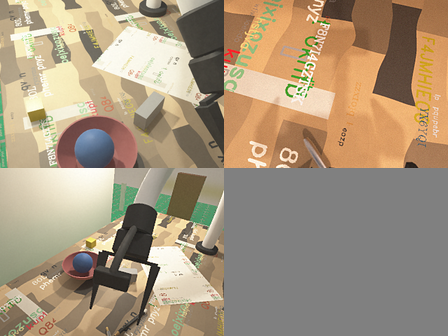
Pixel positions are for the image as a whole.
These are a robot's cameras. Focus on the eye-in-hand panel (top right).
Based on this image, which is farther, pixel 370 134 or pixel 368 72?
pixel 368 72

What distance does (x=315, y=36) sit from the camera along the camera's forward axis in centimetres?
22.3

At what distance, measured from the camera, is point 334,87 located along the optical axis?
19.9cm

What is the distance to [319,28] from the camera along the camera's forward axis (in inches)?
8.97

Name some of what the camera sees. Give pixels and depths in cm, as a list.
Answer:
- plug (319, 160): 16.2 cm

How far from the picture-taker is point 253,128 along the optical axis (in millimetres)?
177

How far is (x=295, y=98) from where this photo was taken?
0.628ft

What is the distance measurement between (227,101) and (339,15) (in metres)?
0.18

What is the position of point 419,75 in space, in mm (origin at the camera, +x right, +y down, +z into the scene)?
(99, -10, 209)

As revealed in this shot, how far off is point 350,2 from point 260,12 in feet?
0.42

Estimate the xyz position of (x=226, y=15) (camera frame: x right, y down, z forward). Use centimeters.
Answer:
(-15.2, -9.5, 22.9)

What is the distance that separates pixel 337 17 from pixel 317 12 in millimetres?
29

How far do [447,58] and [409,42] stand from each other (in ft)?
0.16

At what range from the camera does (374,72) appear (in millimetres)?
208

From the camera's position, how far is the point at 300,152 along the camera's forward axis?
17.2 centimetres

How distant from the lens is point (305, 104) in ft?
0.62

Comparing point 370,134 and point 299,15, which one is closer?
point 370,134
